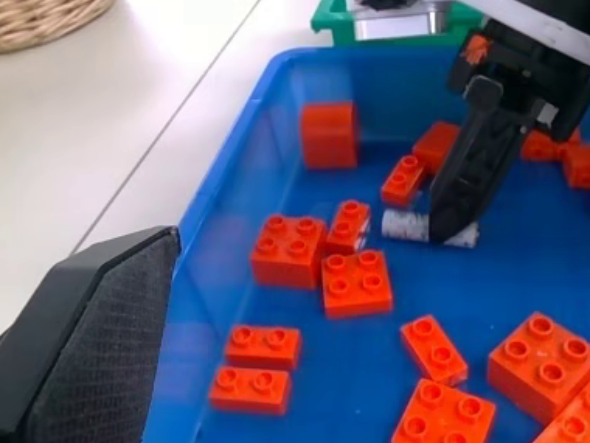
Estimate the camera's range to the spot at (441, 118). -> The camera is 35 centimetres from the spot at (441, 118).
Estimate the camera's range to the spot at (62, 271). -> The camera is 8 centimetres from the spot at (62, 271).
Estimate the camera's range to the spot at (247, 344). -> The camera is 26 centimetres from the spot at (247, 344).
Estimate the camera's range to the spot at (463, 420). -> The camera is 22 centimetres from the spot at (463, 420).
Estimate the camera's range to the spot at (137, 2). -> The camera is 61 centimetres from the spot at (137, 2).
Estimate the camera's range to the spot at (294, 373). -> The camera is 25 centimetres from the spot at (294, 373).
